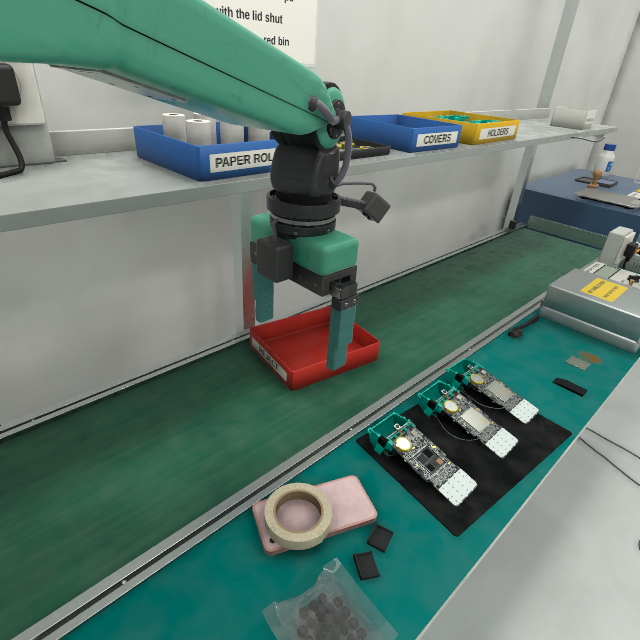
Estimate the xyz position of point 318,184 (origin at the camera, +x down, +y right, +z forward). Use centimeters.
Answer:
(-11.7, -0.1, 38.9)

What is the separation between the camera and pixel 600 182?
6.383ft

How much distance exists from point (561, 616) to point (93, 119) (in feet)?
5.23

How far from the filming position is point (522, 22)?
1428mm

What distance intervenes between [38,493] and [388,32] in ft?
3.77

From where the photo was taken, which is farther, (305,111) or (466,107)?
(466,107)

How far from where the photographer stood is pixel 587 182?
1.97 metres

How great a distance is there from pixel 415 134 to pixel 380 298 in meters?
0.47

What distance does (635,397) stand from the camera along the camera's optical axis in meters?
2.08

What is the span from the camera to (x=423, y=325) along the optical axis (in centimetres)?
104.4

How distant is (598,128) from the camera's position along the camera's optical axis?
52.70 inches

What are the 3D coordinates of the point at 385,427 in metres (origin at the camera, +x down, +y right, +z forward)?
(0.172, 0.105, 0.722)

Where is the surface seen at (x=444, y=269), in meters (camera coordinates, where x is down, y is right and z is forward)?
(-0.150, 0.370, 1.339)

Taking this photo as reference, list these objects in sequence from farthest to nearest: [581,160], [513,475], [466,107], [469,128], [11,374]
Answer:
[581,160] > [466,107] > [469,128] > [11,374] > [513,475]

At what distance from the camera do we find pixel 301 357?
35.38 inches

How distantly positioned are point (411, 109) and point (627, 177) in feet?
5.48

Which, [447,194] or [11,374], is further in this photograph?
[447,194]

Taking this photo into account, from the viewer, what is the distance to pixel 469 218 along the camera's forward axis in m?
1.72

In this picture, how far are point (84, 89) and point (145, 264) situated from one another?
1.007 ft

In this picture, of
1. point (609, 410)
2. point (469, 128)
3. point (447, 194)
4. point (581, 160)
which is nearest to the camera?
point (469, 128)

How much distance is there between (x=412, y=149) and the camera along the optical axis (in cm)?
77.0

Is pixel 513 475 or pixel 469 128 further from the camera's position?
pixel 469 128
